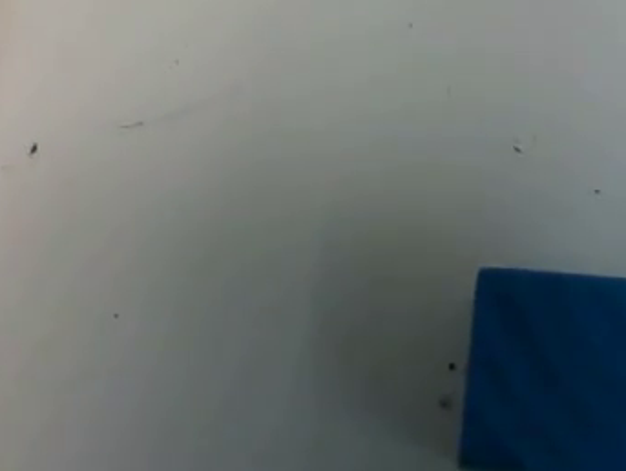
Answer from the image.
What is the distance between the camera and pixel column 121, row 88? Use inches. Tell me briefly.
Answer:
The camera is 12.8 inches from pixel column 121, row 88.
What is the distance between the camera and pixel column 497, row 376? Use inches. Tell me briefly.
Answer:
The camera is 9.8 inches from pixel column 497, row 376.
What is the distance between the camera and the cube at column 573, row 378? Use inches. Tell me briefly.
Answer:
The camera is 9.7 inches from the cube at column 573, row 378.
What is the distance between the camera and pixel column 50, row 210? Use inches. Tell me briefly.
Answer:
The camera is 12.6 inches from pixel column 50, row 210.
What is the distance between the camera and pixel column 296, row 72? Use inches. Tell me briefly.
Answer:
The camera is 12.6 inches from pixel column 296, row 72.
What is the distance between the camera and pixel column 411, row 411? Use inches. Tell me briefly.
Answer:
The camera is 11.7 inches from pixel column 411, row 411.
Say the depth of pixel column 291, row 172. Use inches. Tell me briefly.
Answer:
Estimated at 12.4 inches.
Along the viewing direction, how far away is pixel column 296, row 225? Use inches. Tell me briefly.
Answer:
It's 12.2 inches away.
